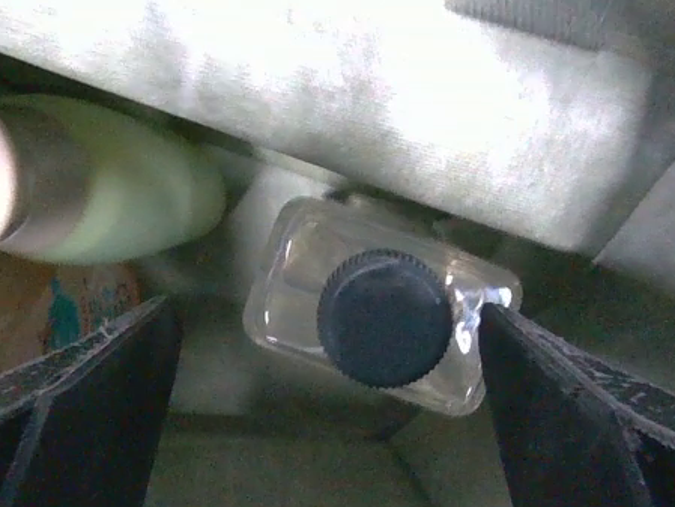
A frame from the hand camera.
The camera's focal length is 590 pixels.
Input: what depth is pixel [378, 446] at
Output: Around 0.332 metres
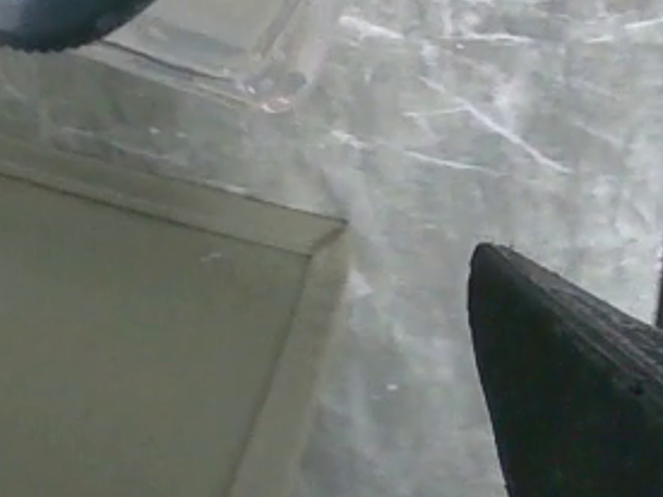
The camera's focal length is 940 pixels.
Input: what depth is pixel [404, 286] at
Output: Around 0.321 metres
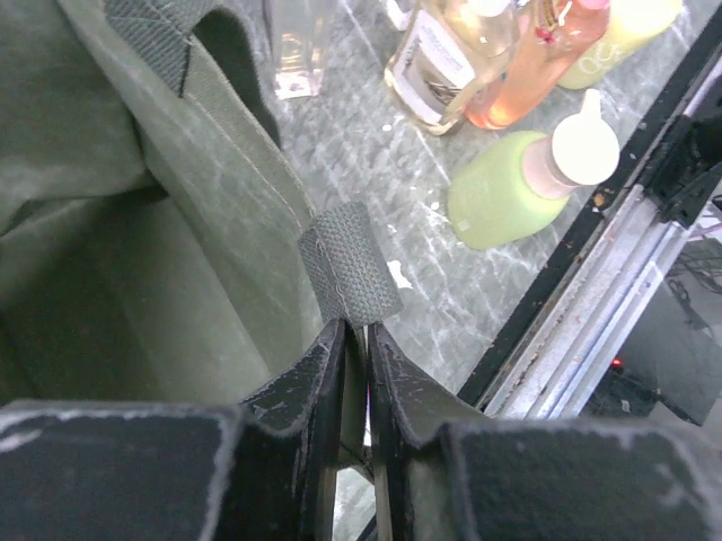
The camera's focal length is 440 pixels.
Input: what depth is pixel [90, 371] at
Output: Around 0.371 metres
